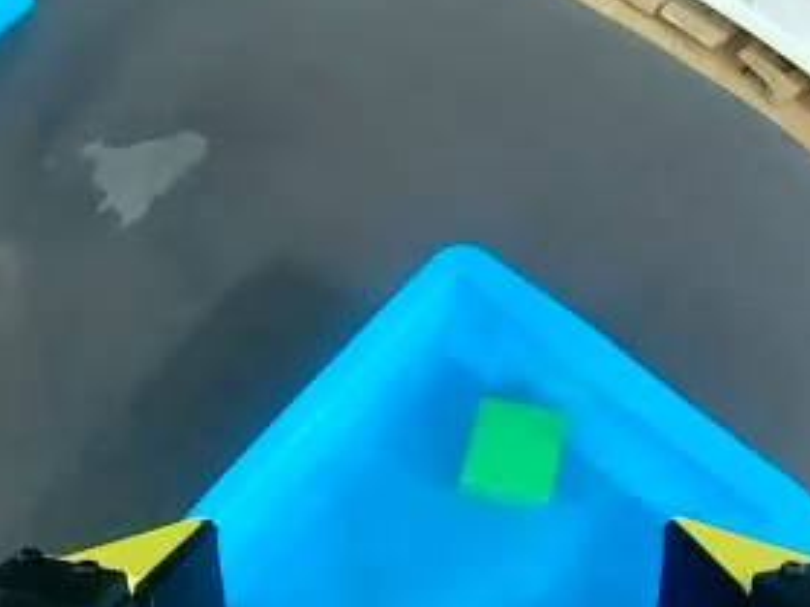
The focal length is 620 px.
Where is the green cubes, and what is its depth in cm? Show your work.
Position in the image: (509, 454)
Edges: (503, 500), (525, 404)
Span in pixels = √((525 − 503)² + (500 − 404)²) = 98 px
Actual span ≈ 3.3 cm
Depth = focal length × actual span / span in pixels = 620 × 3.3 / 98 = 20.9 cm
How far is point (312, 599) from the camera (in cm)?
19.8
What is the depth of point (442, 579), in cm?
20.4
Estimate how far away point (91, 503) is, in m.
0.210
